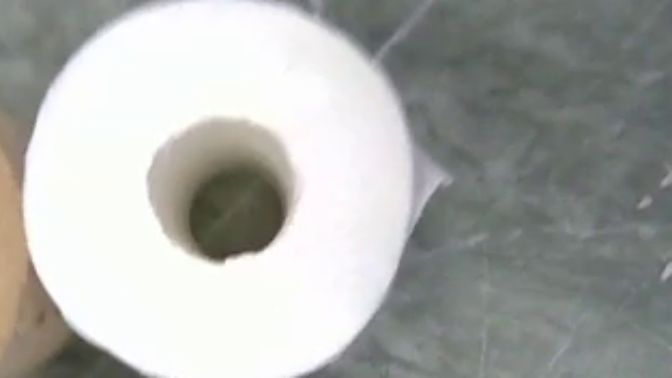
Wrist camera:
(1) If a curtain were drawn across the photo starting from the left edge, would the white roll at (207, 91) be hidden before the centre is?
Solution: yes
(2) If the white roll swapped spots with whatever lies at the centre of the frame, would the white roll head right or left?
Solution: right
